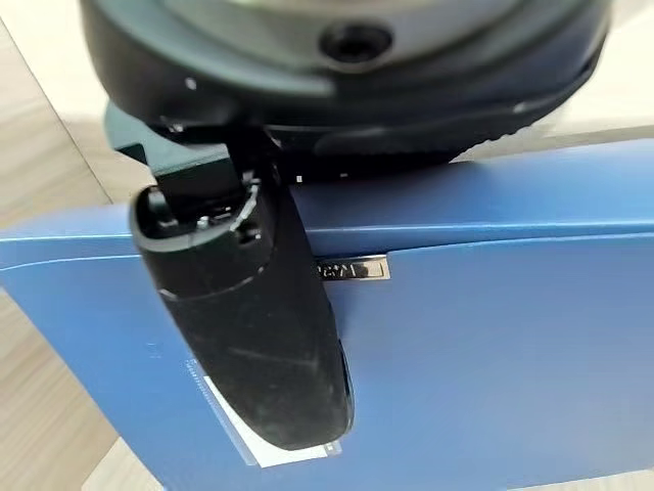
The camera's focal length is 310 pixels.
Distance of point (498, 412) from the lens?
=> 12.8 centimeters
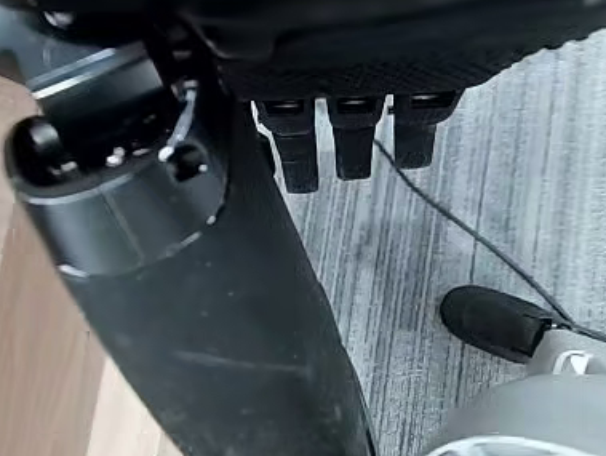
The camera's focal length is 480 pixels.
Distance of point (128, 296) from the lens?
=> 7.4 centimeters
